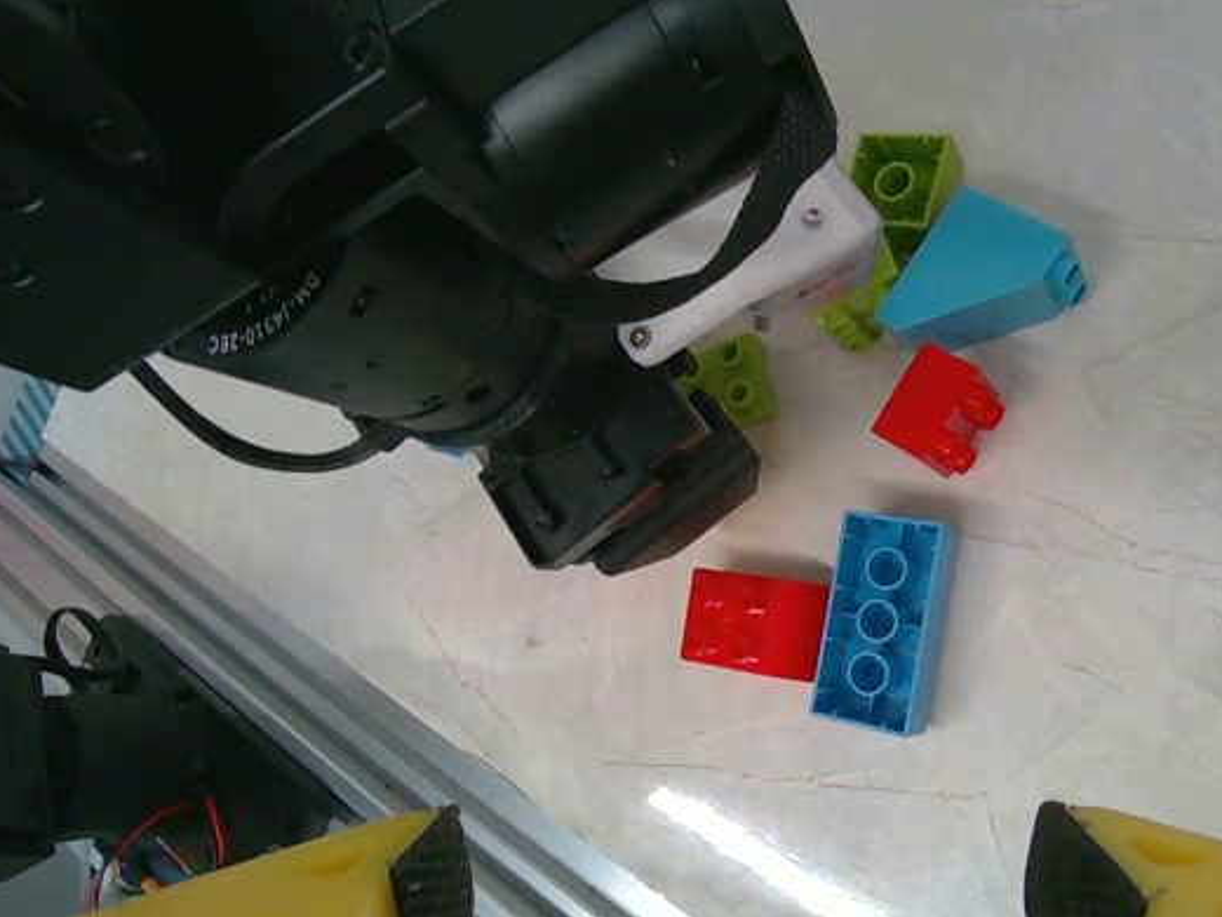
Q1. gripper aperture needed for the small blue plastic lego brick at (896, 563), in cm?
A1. The small blue plastic lego brick at (896, 563): about 4cm.

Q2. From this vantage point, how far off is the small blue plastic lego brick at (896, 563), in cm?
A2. 28cm, roughly.

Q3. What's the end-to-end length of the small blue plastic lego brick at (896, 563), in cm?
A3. Roughly 6cm.

